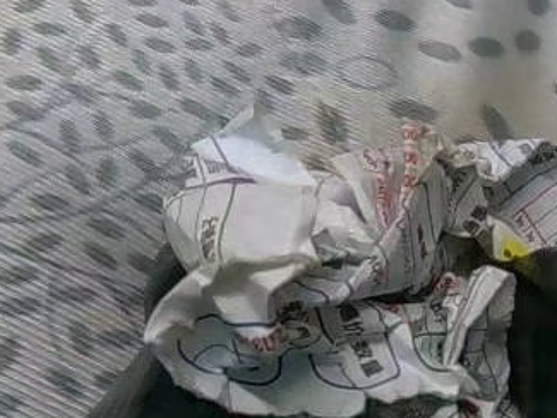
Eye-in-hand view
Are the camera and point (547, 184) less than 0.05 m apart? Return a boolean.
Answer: False
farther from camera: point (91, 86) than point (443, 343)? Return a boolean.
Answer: True
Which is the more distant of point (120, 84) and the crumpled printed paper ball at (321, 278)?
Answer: Point (120, 84).
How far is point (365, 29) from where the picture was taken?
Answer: 0.12 m.
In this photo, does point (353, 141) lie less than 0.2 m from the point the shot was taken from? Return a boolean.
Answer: True
